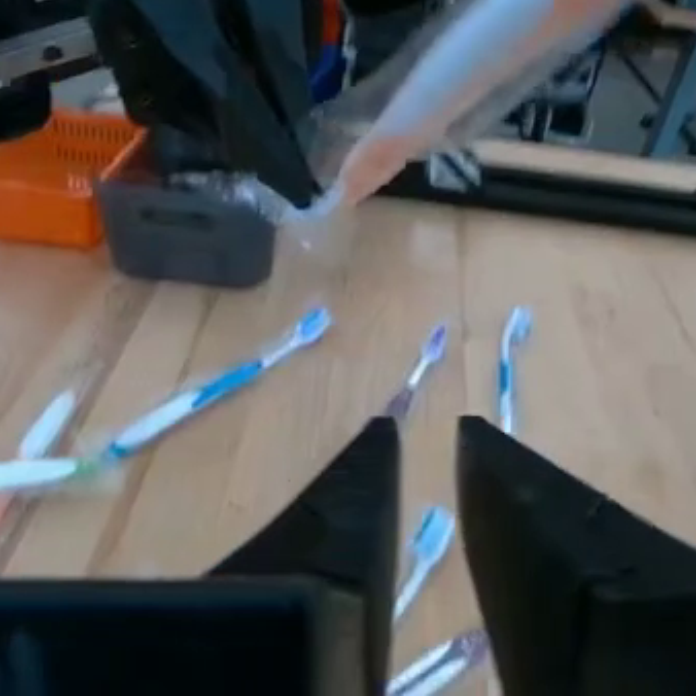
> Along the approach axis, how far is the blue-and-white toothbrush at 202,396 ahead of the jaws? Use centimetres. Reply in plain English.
The forward distance from the fingertips along the tool axis to the blue-and-white toothbrush at 202,396 is 28 centimetres.
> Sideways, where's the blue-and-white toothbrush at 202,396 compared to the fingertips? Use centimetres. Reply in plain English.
The lateral move that lines the hand up with the blue-and-white toothbrush at 202,396 is 11 centimetres left.
